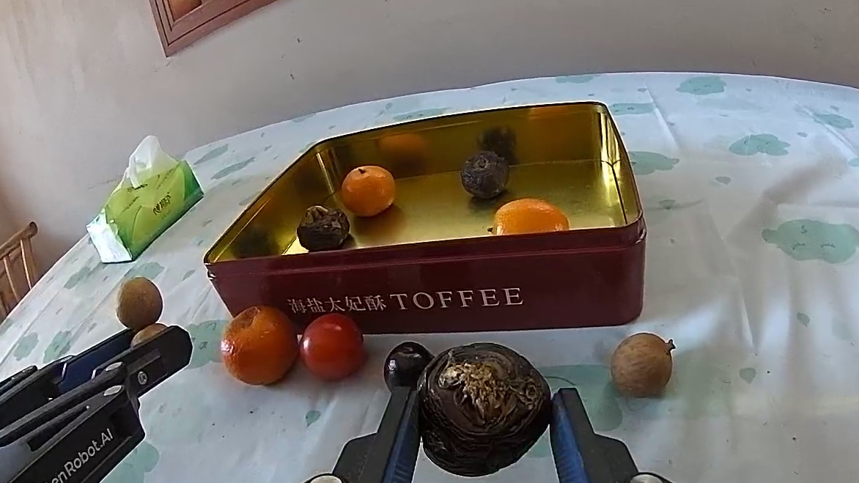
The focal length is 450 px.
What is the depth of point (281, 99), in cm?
77.4
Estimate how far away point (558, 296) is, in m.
0.198
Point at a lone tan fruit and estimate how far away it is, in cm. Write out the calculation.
Position in the image: (641, 365)
Endpoints: (638, 398), (644, 332)
Apparent span = sqrt((644 - 638)^2 + (398 - 332)^2) = 66 px
Physical span: about 2.5 cm
Depth = focal length * physical span / apparent span = 450 * 2.5 / 66 = 17.0 cm
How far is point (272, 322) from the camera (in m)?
0.208
